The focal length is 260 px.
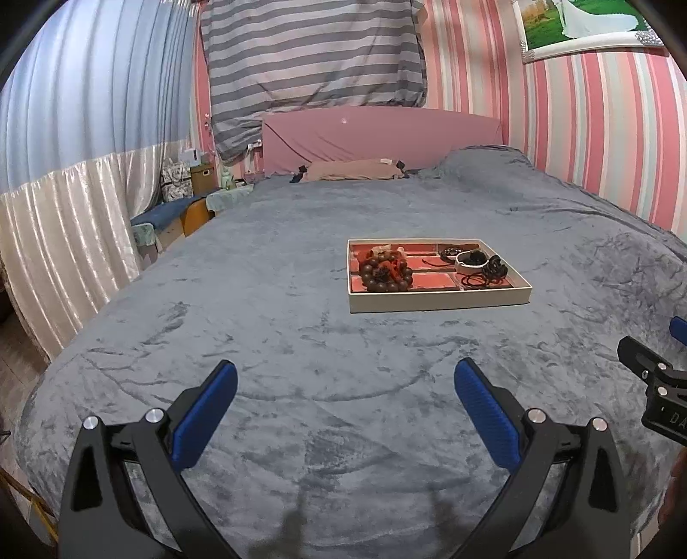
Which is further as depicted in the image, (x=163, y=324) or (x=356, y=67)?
(x=356, y=67)

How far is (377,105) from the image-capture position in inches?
68.94

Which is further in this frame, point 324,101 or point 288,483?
point 324,101

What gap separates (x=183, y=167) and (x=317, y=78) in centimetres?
126.5

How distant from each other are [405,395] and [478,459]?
11.2cm

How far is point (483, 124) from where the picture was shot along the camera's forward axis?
5.558ft

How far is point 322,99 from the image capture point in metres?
1.722

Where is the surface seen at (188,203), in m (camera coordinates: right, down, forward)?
(-1.202, -0.604, 1.722)

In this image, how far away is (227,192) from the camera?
183.1 centimetres

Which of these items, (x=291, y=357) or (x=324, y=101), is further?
(x=324, y=101)

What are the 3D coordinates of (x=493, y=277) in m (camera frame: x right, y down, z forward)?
(0.295, -0.010, 0.465)

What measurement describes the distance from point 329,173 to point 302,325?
4.967 feet

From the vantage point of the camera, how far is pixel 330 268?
0.553m

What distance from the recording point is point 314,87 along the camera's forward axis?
1.643 m

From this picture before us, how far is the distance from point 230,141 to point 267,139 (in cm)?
34.1

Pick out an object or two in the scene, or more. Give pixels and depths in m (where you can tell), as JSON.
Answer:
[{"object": "grey velvet bedspread", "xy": [279, 344], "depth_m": 0.356}, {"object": "dark wooden bead bracelet", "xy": [385, 275]}, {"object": "pink headboard", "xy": [378, 133], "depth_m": 1.792}, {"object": "white bangle", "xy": [469, 262]}, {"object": "curtain", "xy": [64, 241]}, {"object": "shallow cream tray", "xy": [438, 299], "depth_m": 0.395}]

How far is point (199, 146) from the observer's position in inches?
75.65

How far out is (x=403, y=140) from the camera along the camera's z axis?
5.888ft
